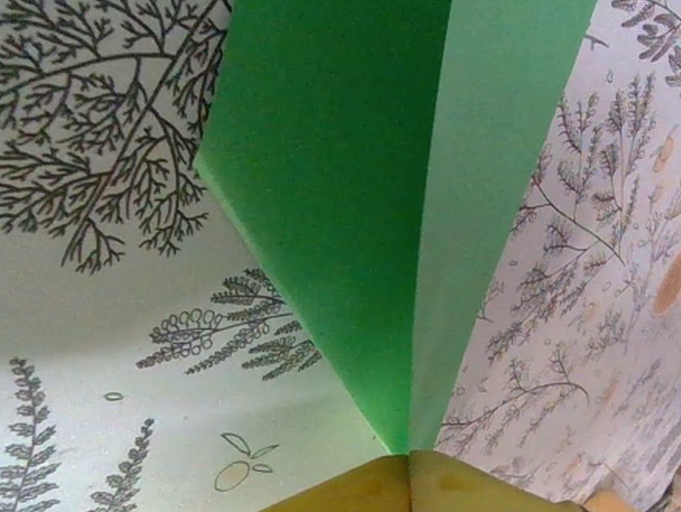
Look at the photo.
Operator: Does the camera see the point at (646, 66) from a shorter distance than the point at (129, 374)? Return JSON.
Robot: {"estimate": false}
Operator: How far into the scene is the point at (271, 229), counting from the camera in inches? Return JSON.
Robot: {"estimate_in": 4.1}
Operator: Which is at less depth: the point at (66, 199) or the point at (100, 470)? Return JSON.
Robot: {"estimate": "point at (66, 199)"}
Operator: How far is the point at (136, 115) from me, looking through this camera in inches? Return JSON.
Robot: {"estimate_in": 3.5}
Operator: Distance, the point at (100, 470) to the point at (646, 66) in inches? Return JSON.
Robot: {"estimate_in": 7.2}
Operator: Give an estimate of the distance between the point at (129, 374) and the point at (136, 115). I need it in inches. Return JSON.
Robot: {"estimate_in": 1.8}
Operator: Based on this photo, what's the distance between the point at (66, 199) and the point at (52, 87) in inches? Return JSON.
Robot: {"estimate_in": 0.6}
